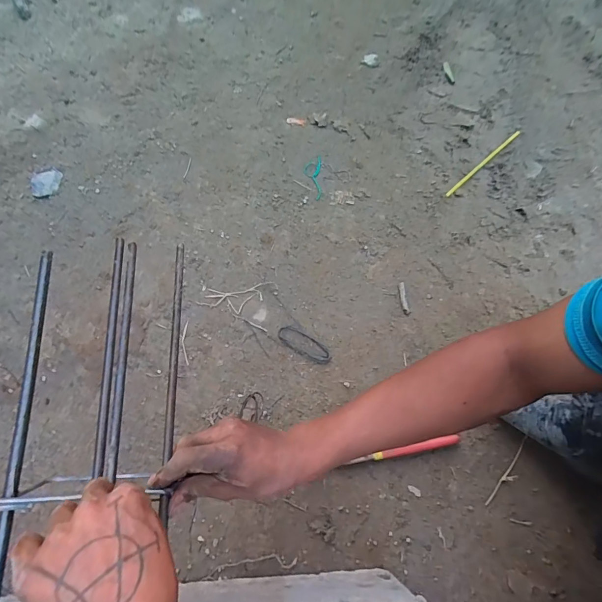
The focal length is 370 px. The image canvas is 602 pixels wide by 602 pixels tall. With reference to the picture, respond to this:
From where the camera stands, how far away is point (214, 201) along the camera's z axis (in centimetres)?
66.7

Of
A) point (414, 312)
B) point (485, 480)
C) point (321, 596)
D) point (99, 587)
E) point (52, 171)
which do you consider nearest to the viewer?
point (99, 587)

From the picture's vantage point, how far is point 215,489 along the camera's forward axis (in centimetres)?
32.3

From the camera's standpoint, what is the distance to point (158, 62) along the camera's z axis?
2.706 ft

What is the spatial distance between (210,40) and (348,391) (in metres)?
0.86

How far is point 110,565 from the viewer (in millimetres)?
214

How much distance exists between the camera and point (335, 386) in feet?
1.82

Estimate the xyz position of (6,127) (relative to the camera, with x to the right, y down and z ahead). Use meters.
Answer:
(-0.563, -0.330, 0.711)

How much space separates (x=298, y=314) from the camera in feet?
1.95

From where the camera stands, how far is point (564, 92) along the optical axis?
79.2cm

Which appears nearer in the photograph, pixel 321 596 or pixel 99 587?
pixel 99 587

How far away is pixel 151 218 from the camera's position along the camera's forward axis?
24.96 inches

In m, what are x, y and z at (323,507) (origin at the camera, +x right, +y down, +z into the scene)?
(0.031, 0.277, 0.498)

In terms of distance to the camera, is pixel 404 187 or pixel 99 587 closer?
pixel 99 587

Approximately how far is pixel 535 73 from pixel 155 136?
829 mm

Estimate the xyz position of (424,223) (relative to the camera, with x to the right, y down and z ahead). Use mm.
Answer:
(221, -140, 669)

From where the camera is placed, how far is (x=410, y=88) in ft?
2.68

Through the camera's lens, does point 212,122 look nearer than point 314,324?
No

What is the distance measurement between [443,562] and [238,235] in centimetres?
55.5

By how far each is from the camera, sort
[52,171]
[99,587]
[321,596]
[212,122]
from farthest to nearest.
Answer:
[212,122]
[52,171]
[321,596]
[99,587]

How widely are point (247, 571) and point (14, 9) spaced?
1.28 m

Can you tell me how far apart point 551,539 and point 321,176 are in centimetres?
65.2

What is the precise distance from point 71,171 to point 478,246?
0.75 meters
